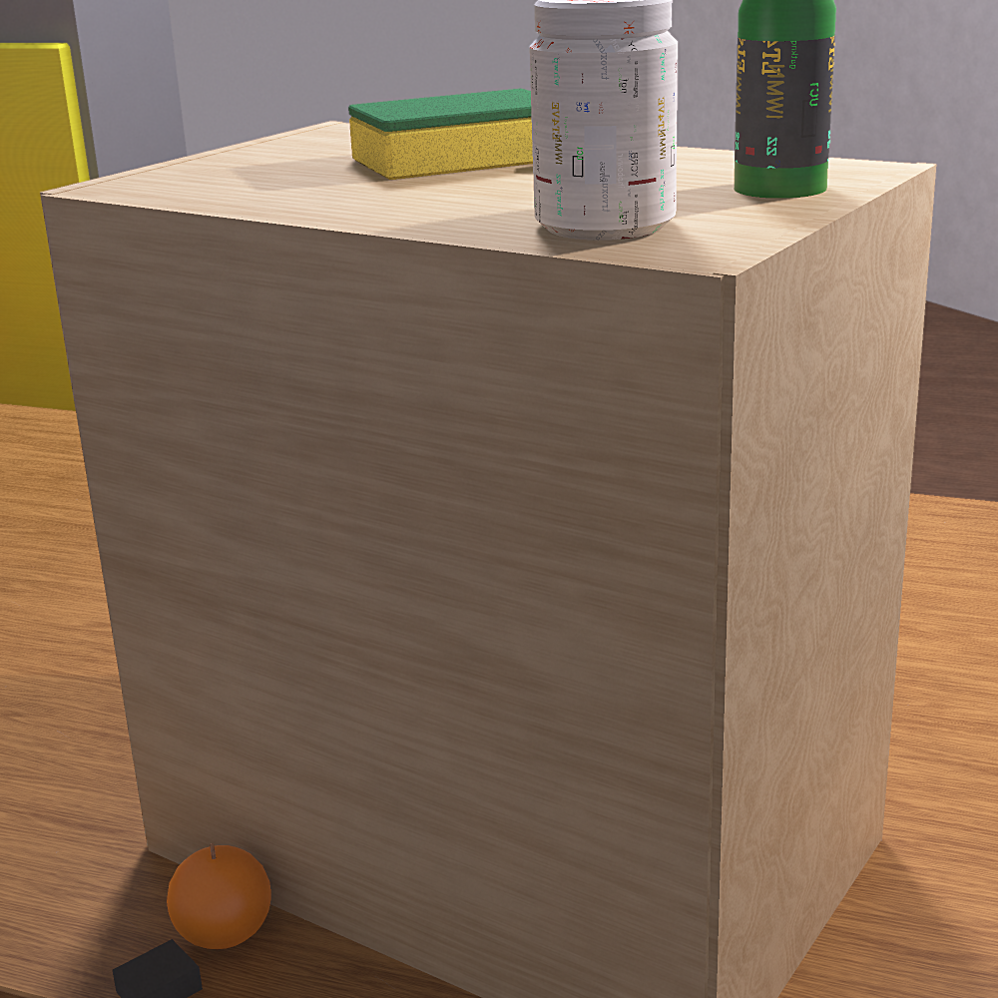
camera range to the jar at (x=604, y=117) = 25.1 inches.
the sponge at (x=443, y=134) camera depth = 32.0 inches.
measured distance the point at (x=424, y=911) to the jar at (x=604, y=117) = 18.4 inches.
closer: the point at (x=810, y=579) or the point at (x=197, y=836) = The point at (x=810, y=579).
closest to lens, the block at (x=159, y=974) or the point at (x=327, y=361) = The point at (x=327, y=361).
